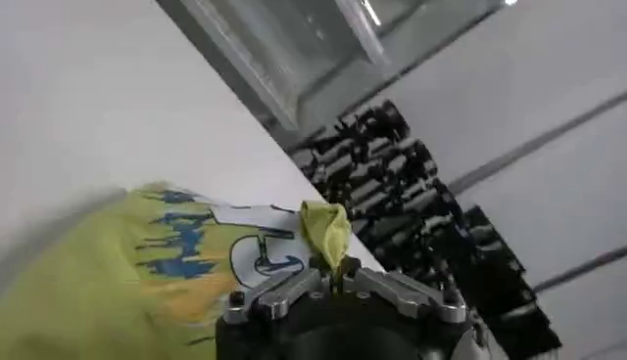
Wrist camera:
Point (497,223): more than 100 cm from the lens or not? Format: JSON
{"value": true}

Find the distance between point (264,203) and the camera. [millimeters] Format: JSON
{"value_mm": 459}

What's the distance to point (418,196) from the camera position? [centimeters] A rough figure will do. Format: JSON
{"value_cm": 170}

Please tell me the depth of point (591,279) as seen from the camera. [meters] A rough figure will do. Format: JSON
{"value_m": 2.46}

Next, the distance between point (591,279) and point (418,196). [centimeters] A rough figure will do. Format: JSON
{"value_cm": 187}

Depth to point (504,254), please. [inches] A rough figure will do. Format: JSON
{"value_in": 69}

